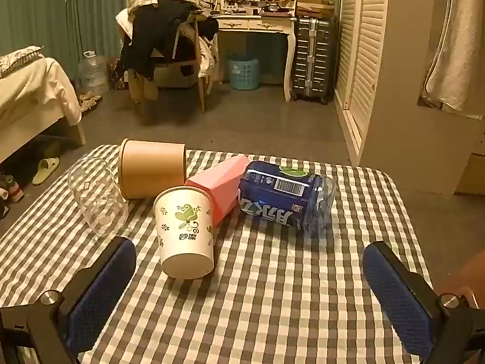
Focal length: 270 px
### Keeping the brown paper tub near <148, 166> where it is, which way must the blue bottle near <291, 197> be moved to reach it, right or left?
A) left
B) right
A) left

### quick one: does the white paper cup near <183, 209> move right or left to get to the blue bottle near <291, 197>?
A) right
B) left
A) right

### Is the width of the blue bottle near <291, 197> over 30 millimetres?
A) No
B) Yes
B) Yes

